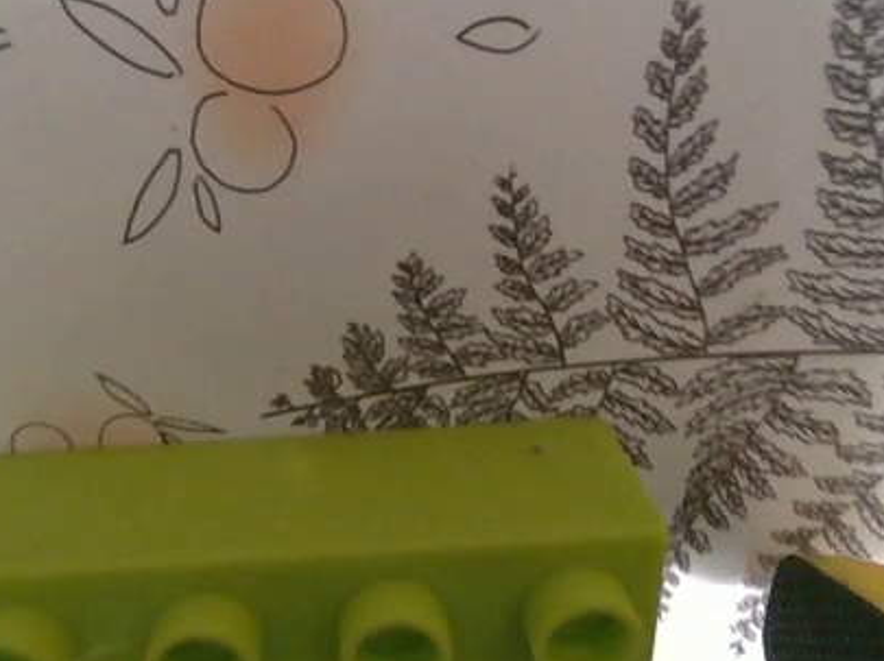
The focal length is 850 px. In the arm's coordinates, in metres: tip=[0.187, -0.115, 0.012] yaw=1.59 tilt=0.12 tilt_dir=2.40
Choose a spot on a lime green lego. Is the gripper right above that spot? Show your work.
Lime green lego: at (372, 620)
Where the gripper would land: (384, 600)
Offset right in the picture ≈ -0.003 m
Offset up in the picture ≈ 0.015 m, after correcting for the viewing angle (in raw pixels, the point is below the landing spot)
Picture right, in the arm's axes = (cos(yaw), sin(yaw)) = (cos(1.59), sin(1.59)) = (-0.019, 1.000)
Picture up, in the arm's axes = (-sin(yaw), cos(yaw)) = (-1.000, -0.019)
Move = offset right × picture right + offset up × picture up = -0.003 × (-0.019, 1.000) + 0.015 × (-1.000, -0.019) = (-0.015, -0.003) m
Target = tip + move = (0.187, -0.115) + (-0.015, -0.003) = (0.172, -0.118) m
Length of the move = √((-0.015)² + (-0.003)²) = 0.015 m
Lined up (within 0.02 m)? 0.015 < 0.02, so yes
